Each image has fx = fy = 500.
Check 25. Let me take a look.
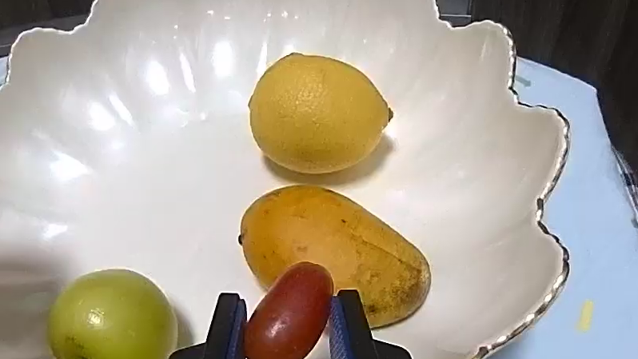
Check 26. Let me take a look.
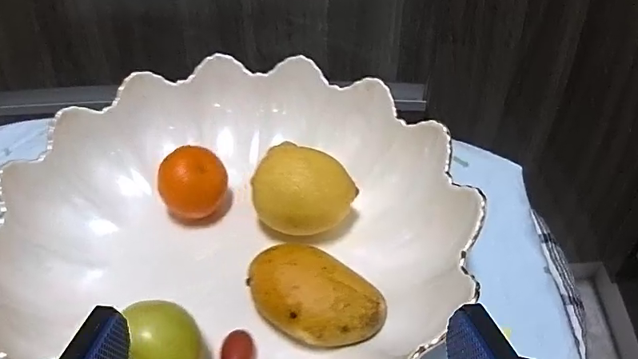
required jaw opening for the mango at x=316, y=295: 4.8 cm
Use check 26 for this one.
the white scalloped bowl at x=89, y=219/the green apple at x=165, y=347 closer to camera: the green apple
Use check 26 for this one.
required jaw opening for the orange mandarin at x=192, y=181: 4.6 cm
